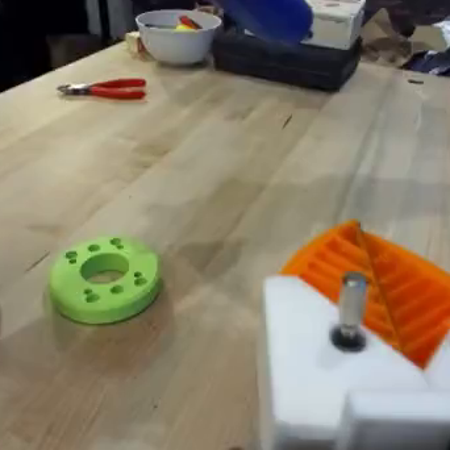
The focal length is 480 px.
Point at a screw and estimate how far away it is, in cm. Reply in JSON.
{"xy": [351, 309], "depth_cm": 11.2}
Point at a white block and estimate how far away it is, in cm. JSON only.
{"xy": [401, 370], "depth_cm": 10.4}
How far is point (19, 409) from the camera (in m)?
0.31
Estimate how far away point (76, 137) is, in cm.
62.0
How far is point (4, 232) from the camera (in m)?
0.45
